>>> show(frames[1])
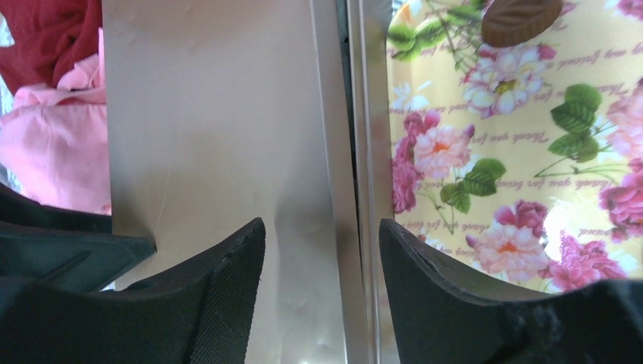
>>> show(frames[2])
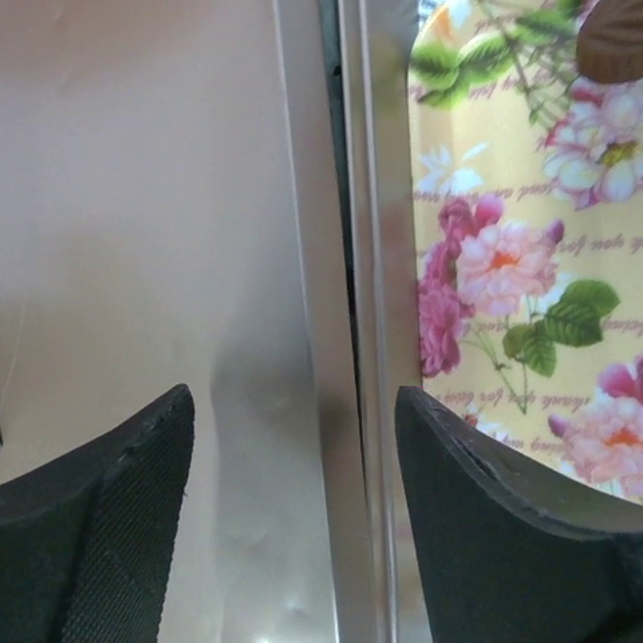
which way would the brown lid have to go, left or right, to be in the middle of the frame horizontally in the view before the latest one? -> left
